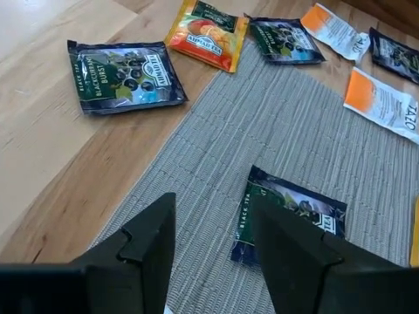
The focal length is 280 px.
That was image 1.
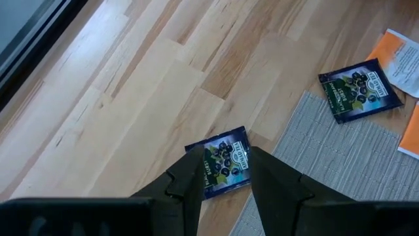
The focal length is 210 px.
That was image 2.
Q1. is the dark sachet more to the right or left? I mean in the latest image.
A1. right

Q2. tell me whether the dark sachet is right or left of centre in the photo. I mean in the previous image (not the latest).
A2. left

